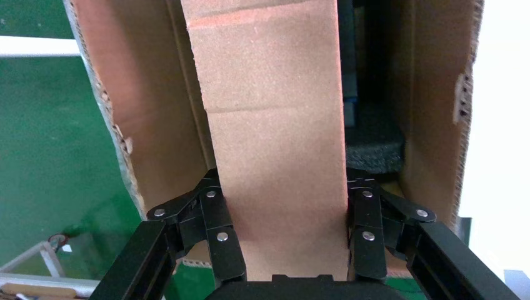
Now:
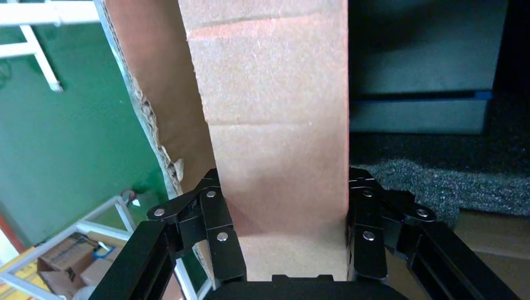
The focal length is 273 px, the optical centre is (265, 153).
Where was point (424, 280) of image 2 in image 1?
on the gripper
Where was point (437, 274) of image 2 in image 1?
on the gripper
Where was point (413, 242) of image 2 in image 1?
on the gripper
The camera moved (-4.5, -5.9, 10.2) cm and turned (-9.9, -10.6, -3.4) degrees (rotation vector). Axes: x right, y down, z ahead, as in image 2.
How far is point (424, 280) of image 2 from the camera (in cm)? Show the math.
Match in image 1: it moves with the camera, so can't triangulate
Depth ≈ 10.2 cm
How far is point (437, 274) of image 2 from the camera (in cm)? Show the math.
Match in image 1: it moves with the camera, so can't triangulate
Depth ≈ 9.5 cm
